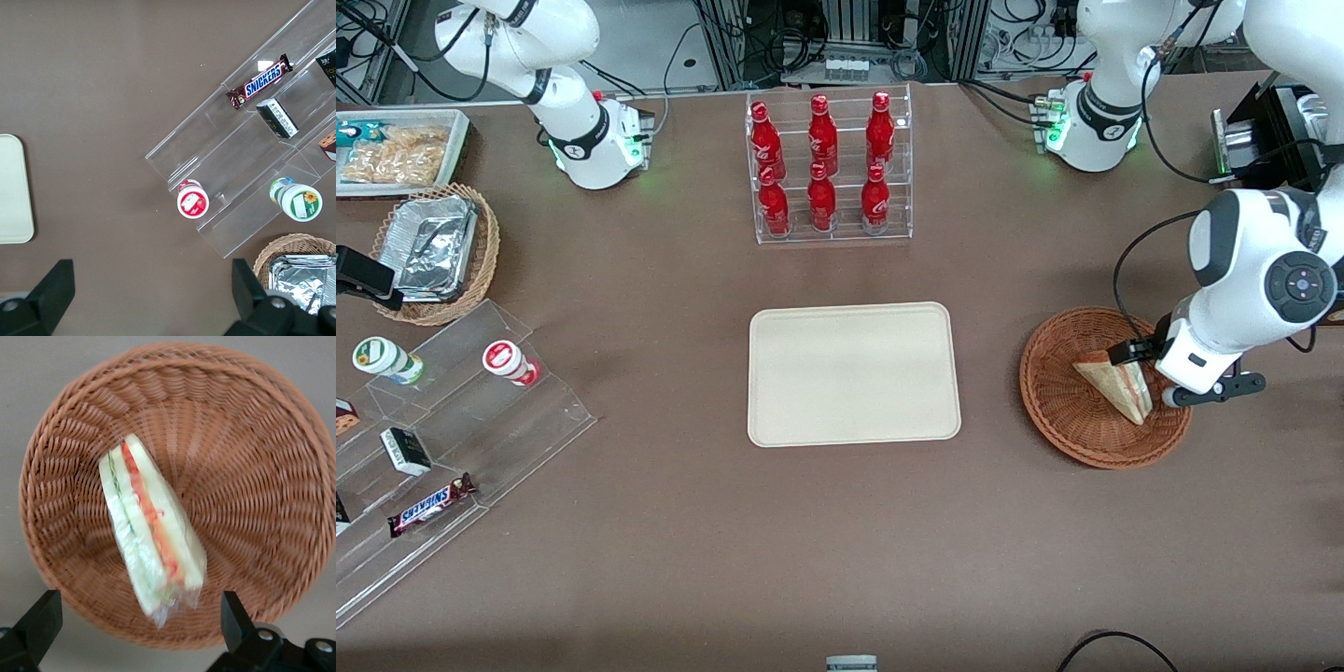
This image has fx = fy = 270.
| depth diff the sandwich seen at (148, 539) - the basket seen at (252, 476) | -72 mm |
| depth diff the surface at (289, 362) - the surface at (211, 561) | -46 mm |
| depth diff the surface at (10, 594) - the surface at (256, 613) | 56 mm |
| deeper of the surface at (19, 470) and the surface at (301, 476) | the surface at (19, 470) |
